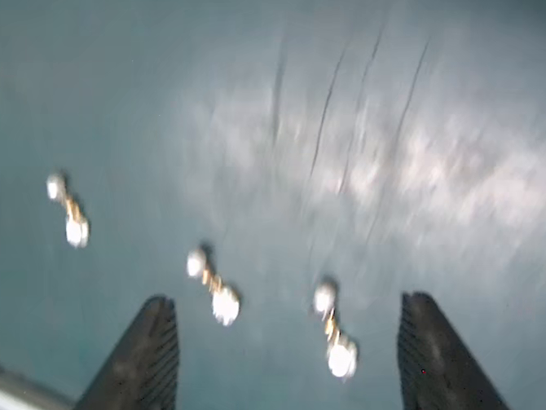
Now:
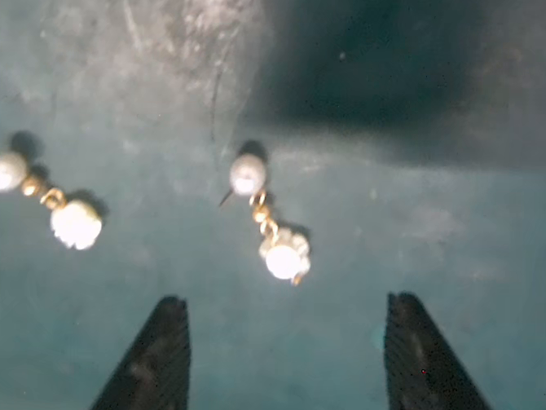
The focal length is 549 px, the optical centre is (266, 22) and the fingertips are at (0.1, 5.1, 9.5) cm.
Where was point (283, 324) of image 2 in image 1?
[336, 409]
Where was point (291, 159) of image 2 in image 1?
[352, 293]
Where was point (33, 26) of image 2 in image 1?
[226, 181]
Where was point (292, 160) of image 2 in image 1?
[353, 294]
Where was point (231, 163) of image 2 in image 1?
[316, 287]
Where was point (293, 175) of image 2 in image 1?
[353, 304]
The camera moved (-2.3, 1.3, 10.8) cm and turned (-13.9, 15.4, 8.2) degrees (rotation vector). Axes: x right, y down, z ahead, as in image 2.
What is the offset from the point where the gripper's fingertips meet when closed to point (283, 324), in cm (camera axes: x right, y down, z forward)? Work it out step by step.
Match in image 1: (336, 409)
Lens distortion: small, but non-square pixels can throw off triangulation
Depth by eye ≈ 14.4 cm
Right of the camera ≈ 0.4 cm
Down from the camera ≈ 7.4 cm
From the fingertips = (right, down, depth) - fingertips = (0.4, 7.4, 14.4) - (0.1, 5.1, 9.5) = (0.3, 2.3, 4.9) cm
Between the fingers? no
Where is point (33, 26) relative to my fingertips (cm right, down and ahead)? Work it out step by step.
Match in image 1: (226, 181)
Lens distortion: small
With the camera's turn undone = (226, 181) rotated by (13.9, -15.4, -8.2) degrees = (90, 63)
Disparity in x = 90 - 33 = 57 px
Pixels from centre = 90 - 266 = -176 px
Depth = (focal length · move right - pixels from centre · move ahead) / disparity = (549 · (-2.3) - (-176) · 10.8) / 57 = (-1262.7 - (-1900.8)) / 57 = 638.1 / 57 = 11.2 cm
Right of the camera = (x - centre x) · depth / focal length = (33 - 266) · 11.2 / 549 = -4.8 cm
Down from the camera = (y - centre y) · depth / focal length = (26 - 22) · 11.2 / 549 = 0.1 cm
From the fingertips = (right, down, depth) - fingertips = (-4.8, 0.1, 11.2) - (0.1, 5.1, 9.5) = (-4.9, -5.0, 1.7) cm
Between the fingers? no
